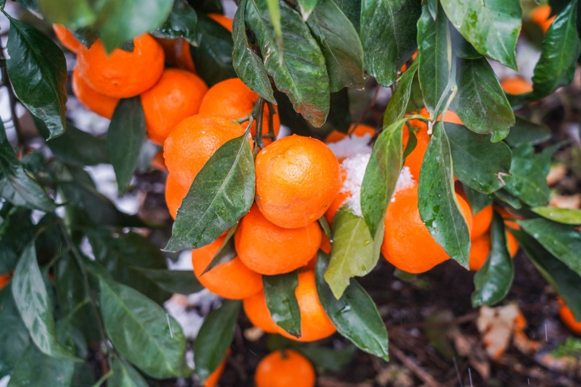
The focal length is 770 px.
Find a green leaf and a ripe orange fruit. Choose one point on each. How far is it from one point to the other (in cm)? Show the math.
Green leaf: pixel (442, 199), depth ≈ 48.0 cm
Ripe orange fruit: pixel (296, 180), depth ≈ 48.7 cm
Gap across the image ≈ 9.2 cm
Depth gap = 48.7 − 48.0 = 0.7 cm
Distance = √(gap across the image² + depth gap²) = √(9.2² + 0.7²) = 9.2 cm
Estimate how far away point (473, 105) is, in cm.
50.6
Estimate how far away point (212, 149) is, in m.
0.509
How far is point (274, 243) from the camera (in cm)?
53.1
